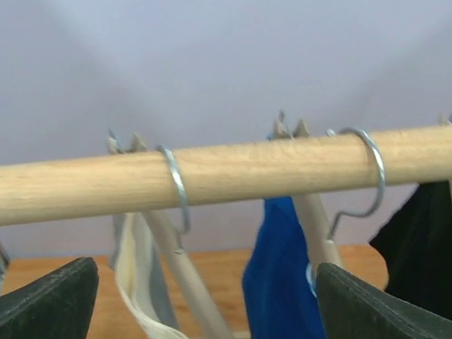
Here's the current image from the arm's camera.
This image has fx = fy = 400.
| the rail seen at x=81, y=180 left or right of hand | left |
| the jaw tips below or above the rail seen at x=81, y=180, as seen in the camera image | below |
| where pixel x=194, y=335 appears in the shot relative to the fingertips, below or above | below |
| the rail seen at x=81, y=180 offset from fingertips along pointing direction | 4cm |
